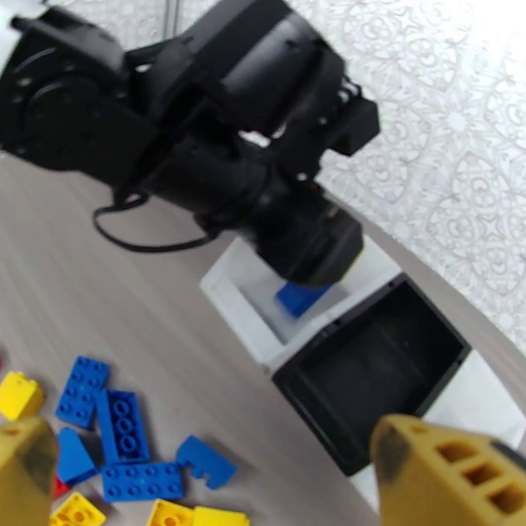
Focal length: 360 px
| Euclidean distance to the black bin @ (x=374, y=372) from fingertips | 321 mm |
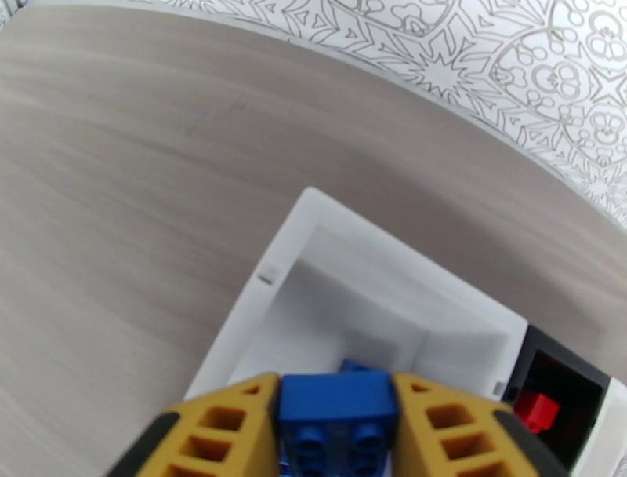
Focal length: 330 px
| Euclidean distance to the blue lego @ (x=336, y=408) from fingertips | 19 mm |
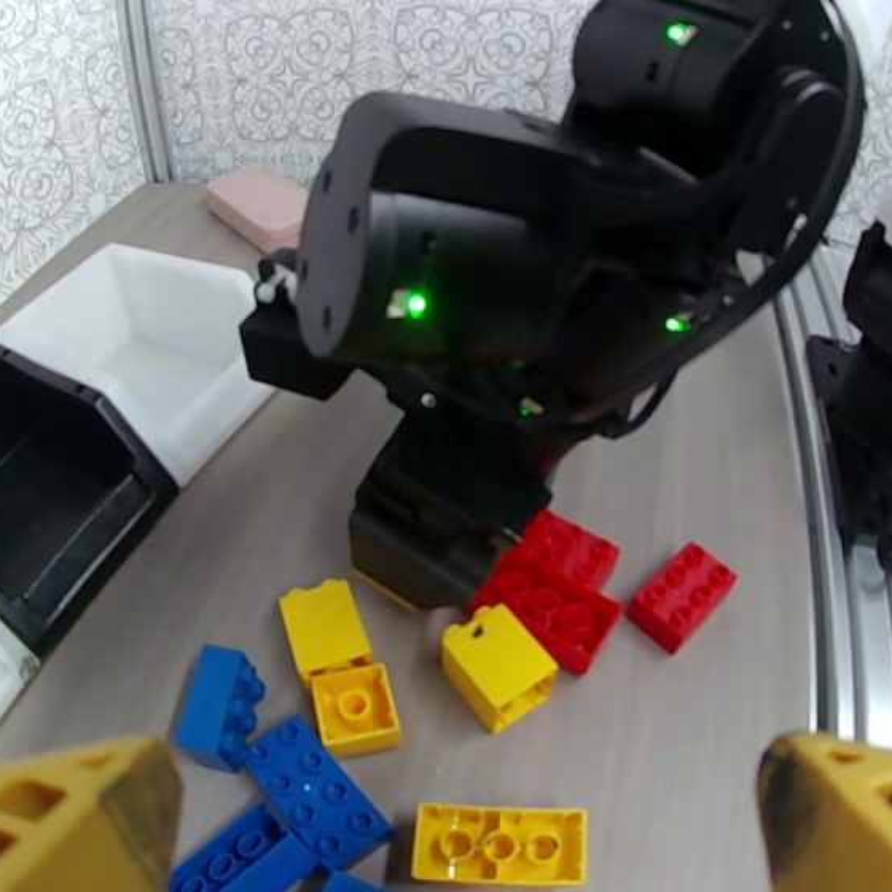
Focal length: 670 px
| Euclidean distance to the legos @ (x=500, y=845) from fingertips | 165 mm |
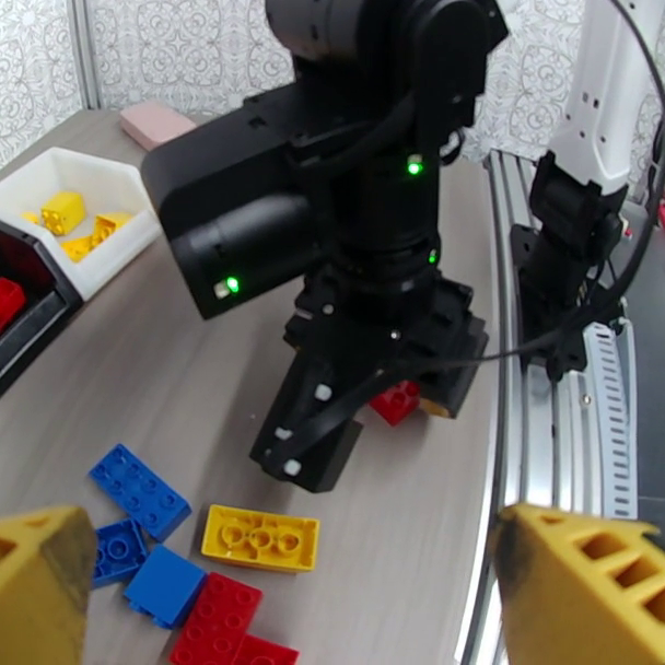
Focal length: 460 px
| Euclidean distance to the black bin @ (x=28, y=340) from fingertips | 302 mm |
